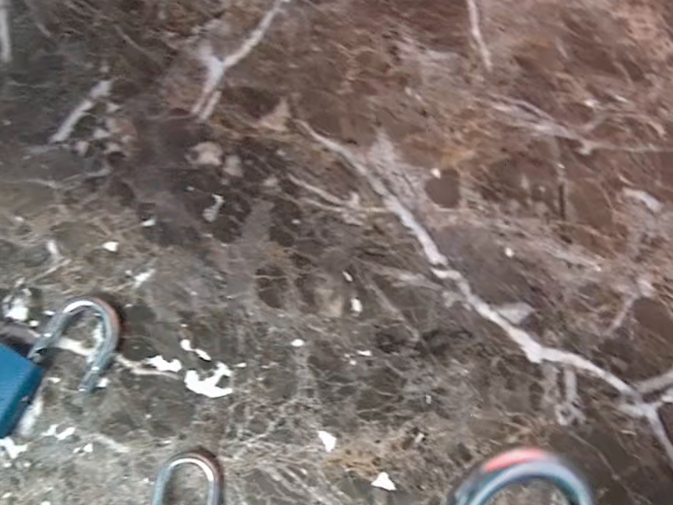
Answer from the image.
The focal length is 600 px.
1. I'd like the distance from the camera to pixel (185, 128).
30.1 cm
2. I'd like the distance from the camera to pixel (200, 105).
30.4 cm
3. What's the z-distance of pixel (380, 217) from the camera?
26.7 cm
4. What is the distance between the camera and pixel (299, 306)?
25.9 cm
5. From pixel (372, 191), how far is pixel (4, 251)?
17.6 cm
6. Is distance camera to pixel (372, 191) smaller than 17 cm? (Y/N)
N
